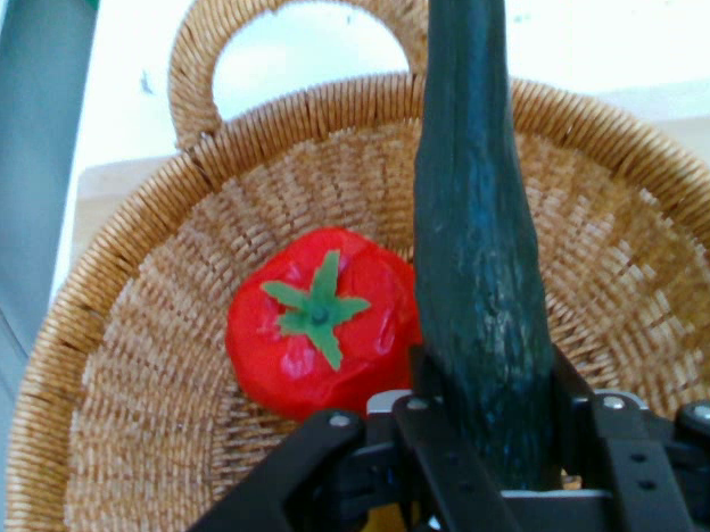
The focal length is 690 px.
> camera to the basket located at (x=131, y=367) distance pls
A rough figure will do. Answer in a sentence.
From the look of it, the basket located at (x=131, y=367) is 283mm from the camera.
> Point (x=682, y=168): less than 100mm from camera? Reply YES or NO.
NO
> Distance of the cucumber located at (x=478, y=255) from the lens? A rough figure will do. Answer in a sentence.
From the look of it, the cucumber located at (x=478, y=255) is 157mm from the camera.
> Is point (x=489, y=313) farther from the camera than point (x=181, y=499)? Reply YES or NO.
NO
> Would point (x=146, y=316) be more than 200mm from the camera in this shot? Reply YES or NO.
YES
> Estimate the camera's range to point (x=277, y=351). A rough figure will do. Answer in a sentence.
Seen from the camera, point (x=277, y=351) lies at a depth of 238mm.
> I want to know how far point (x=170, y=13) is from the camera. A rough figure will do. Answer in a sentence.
From the viewpoint of this photo, point (x=170, y=13) is 418mm away.
